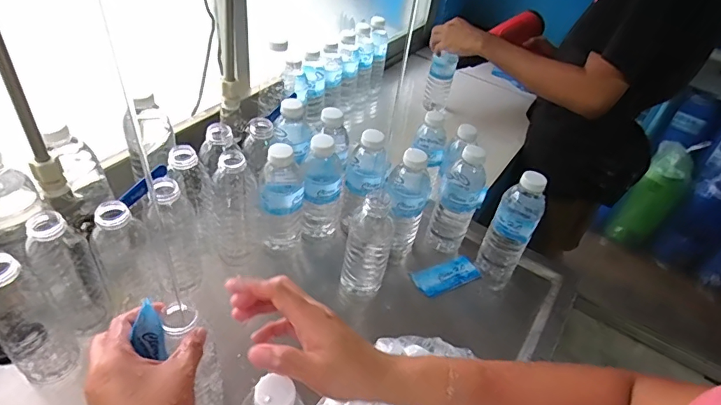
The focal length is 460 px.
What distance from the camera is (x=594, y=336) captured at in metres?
1.783

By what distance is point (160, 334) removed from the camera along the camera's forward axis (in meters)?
0.381

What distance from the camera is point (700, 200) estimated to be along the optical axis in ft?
5.928

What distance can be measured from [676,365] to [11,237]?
200.9cm

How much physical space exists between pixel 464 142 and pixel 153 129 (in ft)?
1.510

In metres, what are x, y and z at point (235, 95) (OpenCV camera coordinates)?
(-0.173, -0.148, 0.638)

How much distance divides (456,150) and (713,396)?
517mm

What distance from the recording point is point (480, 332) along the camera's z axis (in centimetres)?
63.7

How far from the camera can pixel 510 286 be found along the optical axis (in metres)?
0.683

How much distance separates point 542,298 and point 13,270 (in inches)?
25.23

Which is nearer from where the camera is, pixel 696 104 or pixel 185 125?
pixel 185 125

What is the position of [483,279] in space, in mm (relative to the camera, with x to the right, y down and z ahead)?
(186, 116, 693)

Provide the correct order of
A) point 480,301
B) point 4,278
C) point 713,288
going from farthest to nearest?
point 713,288, point 480,301, point 4,278

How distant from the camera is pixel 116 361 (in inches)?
13.10

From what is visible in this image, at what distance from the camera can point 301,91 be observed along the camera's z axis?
2.926ft

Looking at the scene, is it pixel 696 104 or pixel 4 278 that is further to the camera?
pixel 696 104

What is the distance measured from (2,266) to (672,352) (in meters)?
1.972

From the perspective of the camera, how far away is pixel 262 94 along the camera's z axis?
2.523ft

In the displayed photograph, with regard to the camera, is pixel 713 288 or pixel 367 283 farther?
pixel 713 288

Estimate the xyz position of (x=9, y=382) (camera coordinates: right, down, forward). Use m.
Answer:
(-0.379, 0.194, 0.497)

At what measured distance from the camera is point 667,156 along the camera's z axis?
6.104 ft

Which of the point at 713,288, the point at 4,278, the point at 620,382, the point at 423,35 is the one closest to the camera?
the point at 620,382

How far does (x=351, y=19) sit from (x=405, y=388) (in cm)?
86.0
